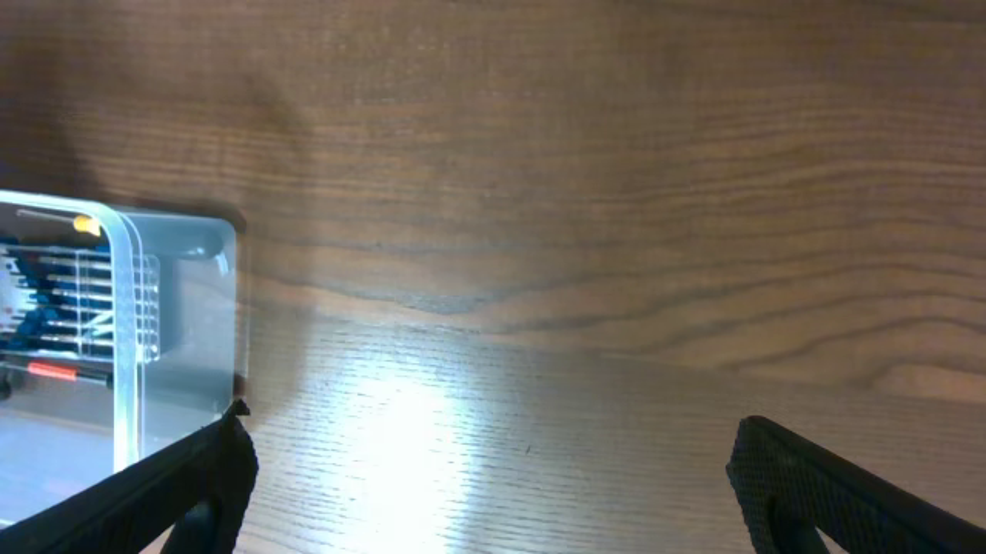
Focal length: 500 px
* **distance, fingertips to the container at (x=117, y=374):** 218 millimetres
